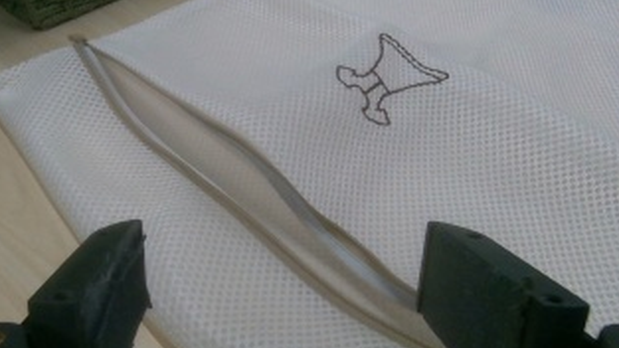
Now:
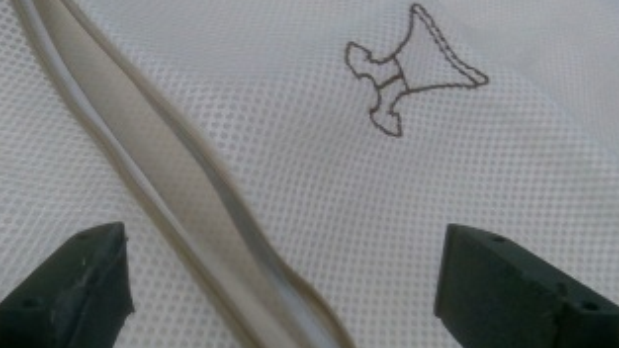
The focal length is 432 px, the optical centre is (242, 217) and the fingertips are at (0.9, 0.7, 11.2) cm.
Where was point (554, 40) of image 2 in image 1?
[504, 42]
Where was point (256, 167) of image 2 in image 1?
[287, 154]
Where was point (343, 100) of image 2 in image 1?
[341, 104]
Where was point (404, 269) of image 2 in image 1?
[411, 216]
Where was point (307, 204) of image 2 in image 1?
[328, 177]
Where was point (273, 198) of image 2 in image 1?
[303, 174]
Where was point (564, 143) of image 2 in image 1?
[517, 109]
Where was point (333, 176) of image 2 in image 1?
[344, 157]
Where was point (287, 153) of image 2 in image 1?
[307, 143]
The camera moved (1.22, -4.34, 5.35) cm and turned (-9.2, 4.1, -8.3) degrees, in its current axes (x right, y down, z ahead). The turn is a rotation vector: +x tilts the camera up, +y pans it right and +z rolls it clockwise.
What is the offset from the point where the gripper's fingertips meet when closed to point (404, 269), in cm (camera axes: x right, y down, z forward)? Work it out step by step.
Same point in image 1: (411, 216)
Lens distortion: small
Corrected for the turn = (411, 216) rotated by (9.2, -4.1, 8.3) degrees = (381, 169)
Disparity in y = 169 − 269 = -100 px
Pixels from centre = 169 − 217 = -48 px
Depth = (focal length × move down − pixels from centre × move ahead) / disparity = (432 × (-4.34) − (-48) × 5.35) / (-100) = (-1874.88 − (-256.8)) / (-100) = -1618.08 / (-100) = 16.2 cm
Right of the camera = (x − centre x) × depth / focal length = (404 − 242) × 16.2 / 432 = 6.1 cm
Down from the camera = (y − centre y) × depth / focal length = (269 − 217) × 16.2 / 432 = 1.9 cm
From the fingertips = (right, down, depth) − fingertips = (6.1, 1.9, 16.2) − (0.9, 0.7, 11.2) = (5.2, 1.2, 5.0) cm
Between the fingers? no
